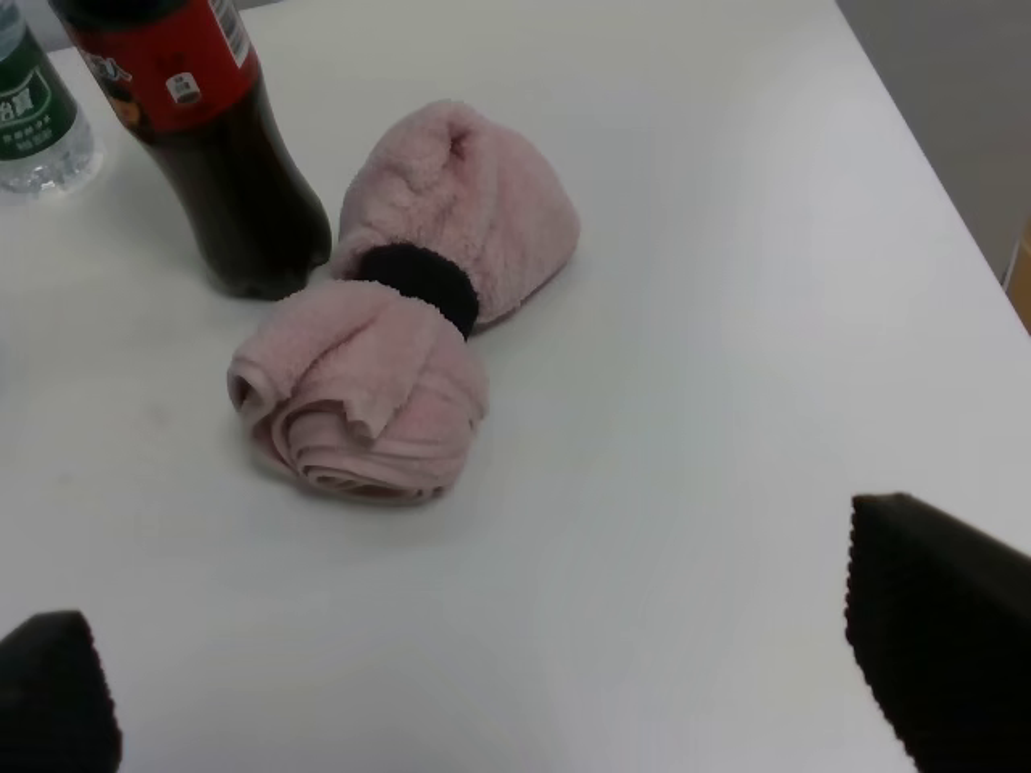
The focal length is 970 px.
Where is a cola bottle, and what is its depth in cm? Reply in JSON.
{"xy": [216, 145], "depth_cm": 35.4}
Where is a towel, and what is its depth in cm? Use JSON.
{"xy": [393, 314], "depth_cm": 34.4}
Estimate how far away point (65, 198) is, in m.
0.509
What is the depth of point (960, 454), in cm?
36.7
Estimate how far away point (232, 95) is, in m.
0.344
